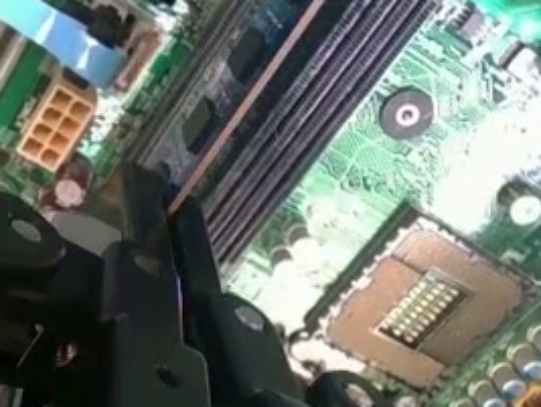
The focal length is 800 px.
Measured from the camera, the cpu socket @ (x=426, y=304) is 21.3 cm away.
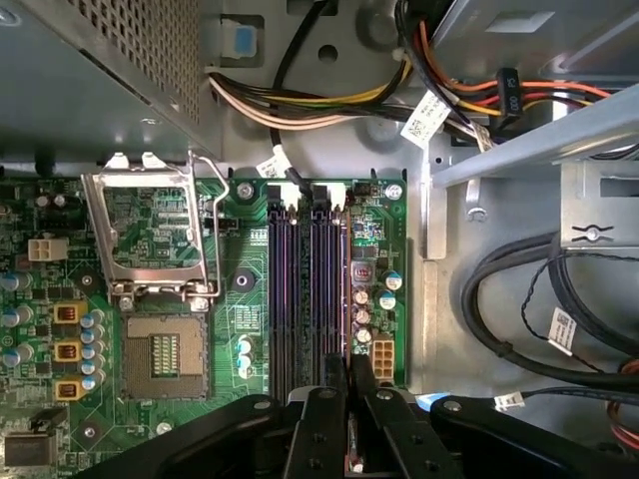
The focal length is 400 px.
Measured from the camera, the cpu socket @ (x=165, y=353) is 19.0 cm away.
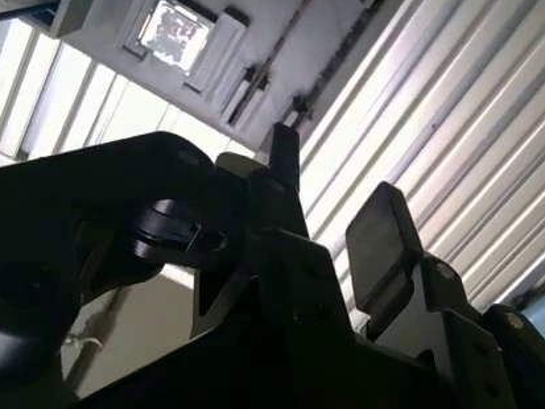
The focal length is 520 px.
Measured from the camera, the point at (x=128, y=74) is 34.5 cm away.
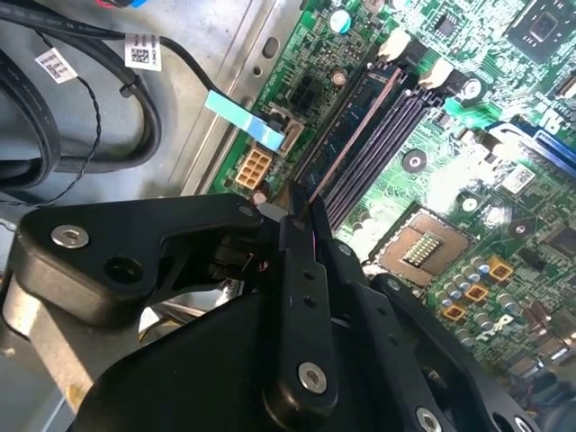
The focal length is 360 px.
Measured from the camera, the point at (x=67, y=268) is 6.3 cm away.
